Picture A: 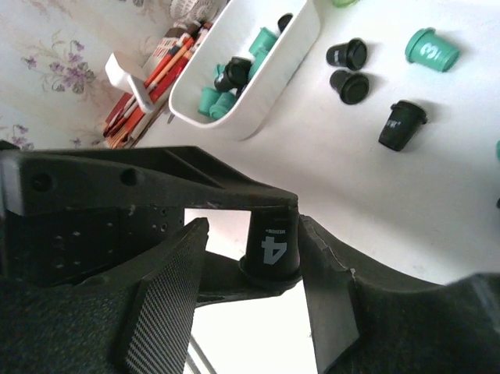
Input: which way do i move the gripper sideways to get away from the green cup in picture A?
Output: left
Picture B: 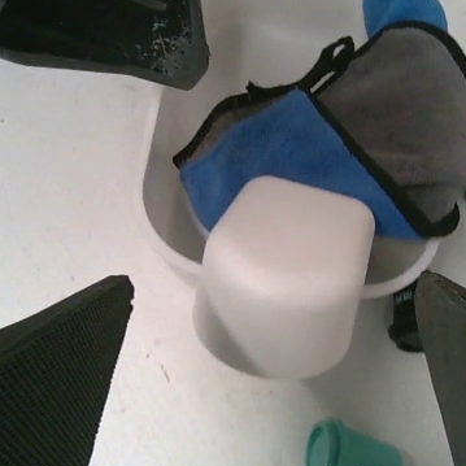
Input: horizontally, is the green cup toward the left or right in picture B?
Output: right
